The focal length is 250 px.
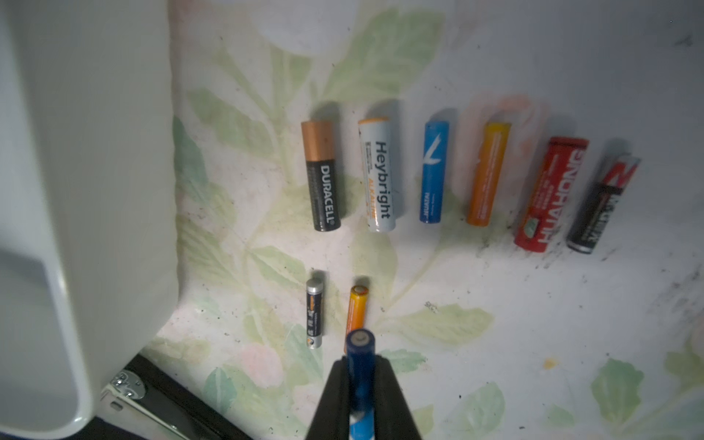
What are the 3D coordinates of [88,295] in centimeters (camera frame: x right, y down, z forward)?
(-9.8, 2.4, 9.1)

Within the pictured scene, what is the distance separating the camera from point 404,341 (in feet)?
0.510

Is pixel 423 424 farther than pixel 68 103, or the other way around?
pixel 423 424

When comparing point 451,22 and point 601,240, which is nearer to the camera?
point 451,22

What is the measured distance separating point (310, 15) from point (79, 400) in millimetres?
175

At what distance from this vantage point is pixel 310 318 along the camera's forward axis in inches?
5.70

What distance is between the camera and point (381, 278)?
142mm

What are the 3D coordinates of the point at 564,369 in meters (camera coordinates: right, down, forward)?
(0.130, 0.082, 0.151)

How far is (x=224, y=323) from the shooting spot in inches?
6.53

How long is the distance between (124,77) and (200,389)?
200 mm

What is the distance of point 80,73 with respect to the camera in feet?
0.249

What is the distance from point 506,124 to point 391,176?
0.170 ft

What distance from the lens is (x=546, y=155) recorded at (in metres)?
0.108

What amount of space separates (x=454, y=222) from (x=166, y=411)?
9.48 inches

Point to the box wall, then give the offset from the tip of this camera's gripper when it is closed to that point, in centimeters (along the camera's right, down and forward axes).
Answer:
[95, 153], offset (-9.0, -7.4, -1.0)

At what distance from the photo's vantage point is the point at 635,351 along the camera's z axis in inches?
5.59

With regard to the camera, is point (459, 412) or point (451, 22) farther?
point (459, 412)

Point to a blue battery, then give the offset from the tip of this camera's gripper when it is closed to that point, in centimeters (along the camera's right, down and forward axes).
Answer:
(359, 381), offset (0.1, -0.1, -1.1)

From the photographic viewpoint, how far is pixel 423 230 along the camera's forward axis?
0.130 meters
